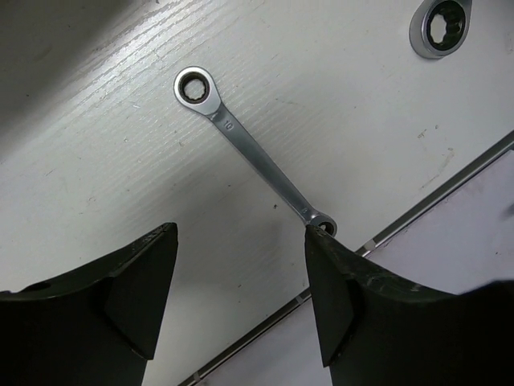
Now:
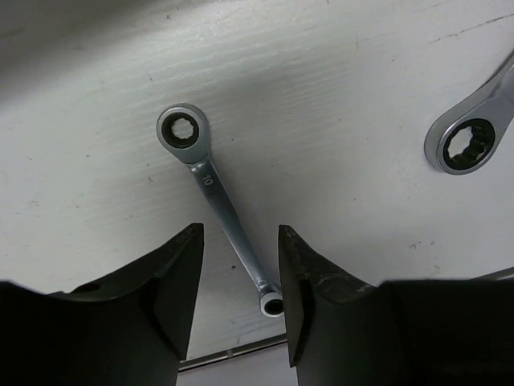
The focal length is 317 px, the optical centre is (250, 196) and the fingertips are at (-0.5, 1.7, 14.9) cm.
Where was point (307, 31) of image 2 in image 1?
out of view
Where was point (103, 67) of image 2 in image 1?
[117, 58]
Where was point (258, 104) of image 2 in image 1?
[247, 49]
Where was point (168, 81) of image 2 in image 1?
[171, 52]
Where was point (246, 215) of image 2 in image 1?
[273, 149]
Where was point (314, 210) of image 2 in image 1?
[325, 128]
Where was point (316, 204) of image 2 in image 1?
[326, 122]
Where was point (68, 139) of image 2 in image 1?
[106, 130]
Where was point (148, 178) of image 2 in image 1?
[179, 143]
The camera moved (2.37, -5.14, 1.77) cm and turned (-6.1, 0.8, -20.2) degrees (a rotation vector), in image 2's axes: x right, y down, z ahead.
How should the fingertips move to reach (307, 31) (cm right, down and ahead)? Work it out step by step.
Match in image 1: out of view, so can't triangulate
Depth by eye ≈ 13.2 cm
Right of the camera = (x − centre x) × depth ÷ focal length = (307 − 250) × 13.2 ÷ 317 = 2.4 cm
Down from the camera = (y − centre y) × depth ÷ focal length = (31 − 196) × 13.2 ÷ 317 = -6.9 cm
From the fingertips = (right, down, depth) − fingertips = (2.4, -6.9, 13.2) − (-0.5, 1.7, 14.9) = (2.9, -8.6, -1.7) cm
Between the fingers? no
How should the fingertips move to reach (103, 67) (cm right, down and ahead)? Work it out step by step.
Match in image 1: (117, 58)
Lens distortion: small
Corrected for the turn = (117, 58) rotated by (6.1, -0.8, 20.2) degrees = (169, -26)
Disparity in y = -26 − 67 = -93 px
Pixels from centre = -26 − 196 = -222 px
Depth = (focal length × move down − pixels from centre × move ahead) ÷ disparity = (317 × (-5.14) − (-222) × 1.77) ÷ (-93) = (-1629.38 − (-392.94)) ÷ (-93) = -1236.44 ÷ (-93) = 13.3 cm
Right of the camera ≈ -6.3 cm
Down from the camera ≈ -5.5 cm
From the fingertips = (right, down, depth) − fingertips = (-6.3, -5.5, 13.3) − (-0.5, 1.7, 14.9) = (-5.8, -7.2, -1.6) cm
Between the fingers? no
